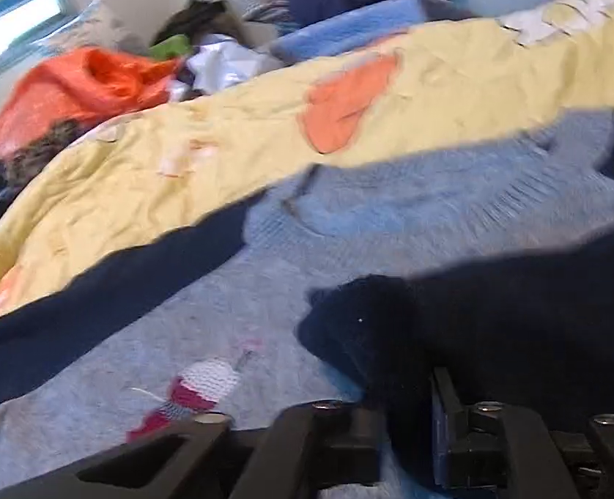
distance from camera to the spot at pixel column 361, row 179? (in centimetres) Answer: 30.7 cm
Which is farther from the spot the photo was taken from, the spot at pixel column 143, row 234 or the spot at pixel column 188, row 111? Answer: the spot at pixel column 188, row 111
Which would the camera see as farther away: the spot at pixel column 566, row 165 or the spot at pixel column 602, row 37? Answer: the spot at pixel column 602, row 37
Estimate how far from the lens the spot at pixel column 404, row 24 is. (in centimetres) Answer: 65.3 cm
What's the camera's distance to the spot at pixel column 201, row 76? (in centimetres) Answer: 74.5 cm
